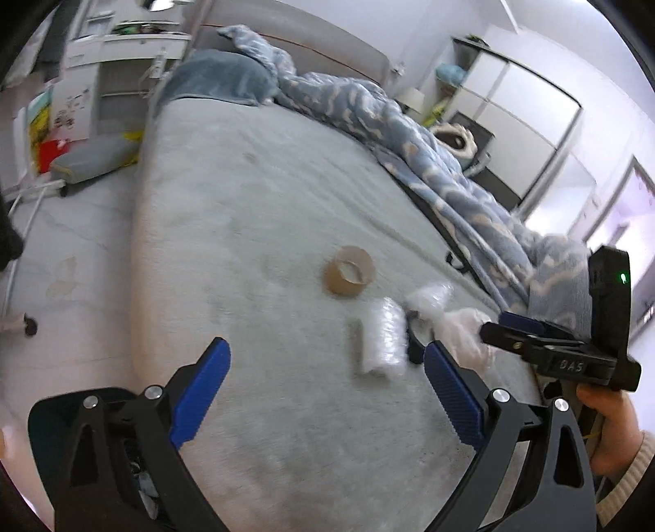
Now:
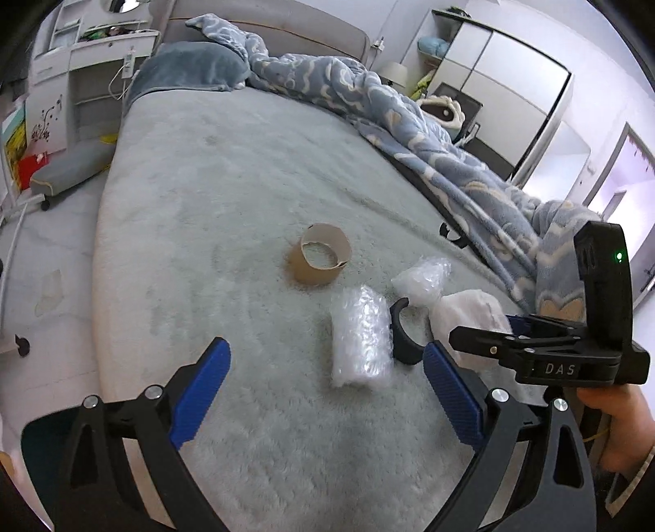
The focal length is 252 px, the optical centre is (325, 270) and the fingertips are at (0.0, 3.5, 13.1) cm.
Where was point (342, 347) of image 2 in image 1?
[370, 342]
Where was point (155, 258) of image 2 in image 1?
[212, 260]
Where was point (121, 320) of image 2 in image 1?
[180, 310]
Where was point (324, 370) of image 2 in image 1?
[354, 360]
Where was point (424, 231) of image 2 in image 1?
[433, 257]
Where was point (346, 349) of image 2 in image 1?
[373, 343]
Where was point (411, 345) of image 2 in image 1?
[420, 347]
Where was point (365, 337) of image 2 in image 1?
[388, 335]
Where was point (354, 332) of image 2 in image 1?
[379, 331]
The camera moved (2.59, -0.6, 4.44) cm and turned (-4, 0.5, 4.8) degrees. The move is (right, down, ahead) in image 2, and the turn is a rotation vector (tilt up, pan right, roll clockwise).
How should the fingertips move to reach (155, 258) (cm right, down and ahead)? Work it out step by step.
In image 1: (212, 260)
Lens distortion: too large to triangulate
Estimated depth ≈ 15.8 cm
Right of the camera ≈ -12.8 cm
Down from the camera ≈ -0.9 cm
Offset = (right, down, depth) − fingertips = (-12.8, -0.9, 15.8) − (0.0, 3.5, 13.1) = (-12.8, -4.4, 2.7) cm
If I closed now, would that point be between the fingertips? no
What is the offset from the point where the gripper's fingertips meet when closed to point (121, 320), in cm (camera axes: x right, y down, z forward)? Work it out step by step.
In image 1: (180, 310)
Lens distortion: too large to triangulate
Estimated depth ≈ 12.5 cm
Right of the camera ≈ -13.6 cm
Down from the camera ≈ 3.3 cm
Offset = (right, down, depth) − fingertips = (-13.6, 3.3, 12.5) − (0.0, 3.5, 13.1) = (-13.6, -0.2, -0.6) cm
If I closed now, would that point be between the fingertips? no
